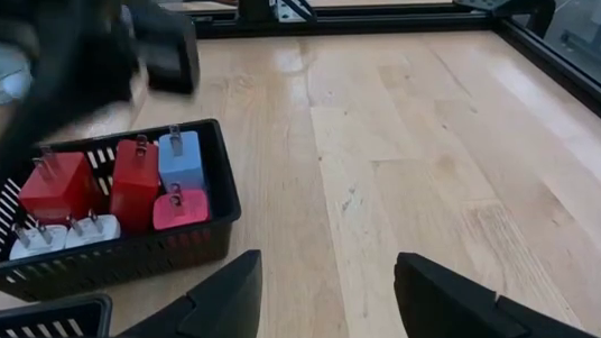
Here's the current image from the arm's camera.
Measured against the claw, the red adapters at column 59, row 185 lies left.
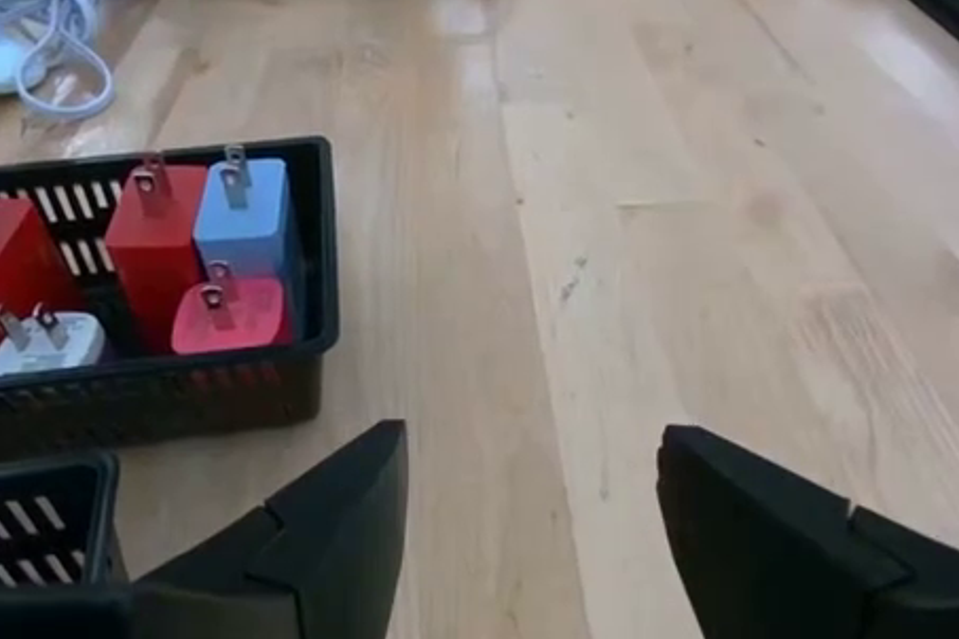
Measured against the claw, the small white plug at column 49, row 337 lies left.
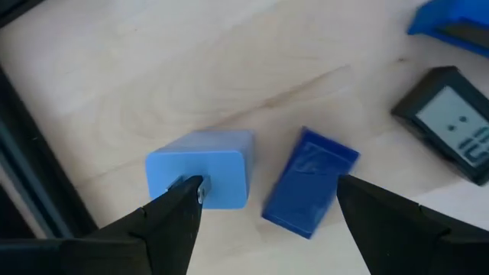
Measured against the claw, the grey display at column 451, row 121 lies right.
